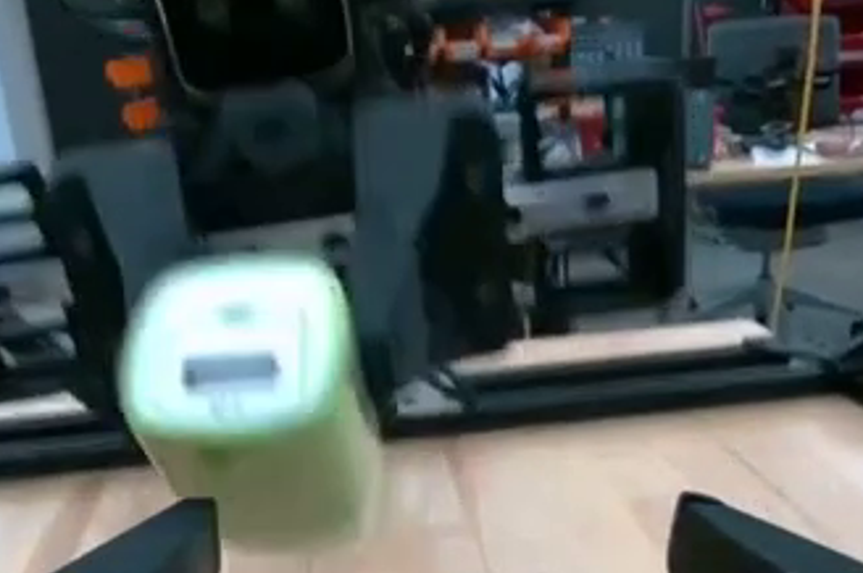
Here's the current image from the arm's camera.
Measured left/right from the fingertips, the green block at (251, 406) sits 0.023 meters left.
The TCP, moving up or down in the tool frame to center on the green block at (251, 406), needs to go 0.018 meters up.
